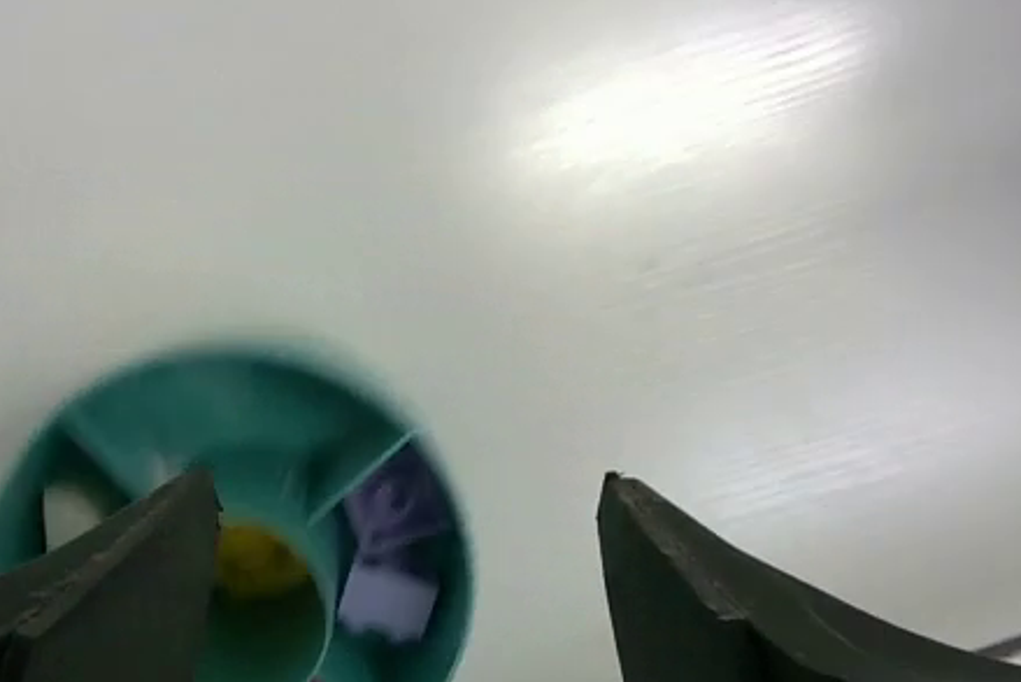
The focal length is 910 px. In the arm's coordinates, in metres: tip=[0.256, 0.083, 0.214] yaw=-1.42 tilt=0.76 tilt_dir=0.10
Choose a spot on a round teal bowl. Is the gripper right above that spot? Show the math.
Round teal bowl: at (284, 434)
Going straight down, the gripper lands at: (400, 370)
Offset right in the image ≈ -0.040 m
Offset up in the image ≈ -0.018 m
Image right, in the arm's axes = (cos(yaw), sin(yaw)) = (cos(-1.42), sin(-1.42)) = (0.150, -0.989)
Image up, in the arm's axes = (-sin(yaw), cos(yaw)) = (0.989, 0.150)
Move = offset right × image right + offset up × image up = -0.040 × (0.150, -0.989) + (-0.018) × (0.989, 0.150) = (-0.024, 0.037) m
Target = tip + move = (0.256, 0.083) + (-0.024, 0.037) = (0.232, 0.120) m
Length of the move = √((-0.024)² + 0.037²) = 0.044 m
Lined up (within 0.02 m)? 0.044 ≥ 0.02, so no
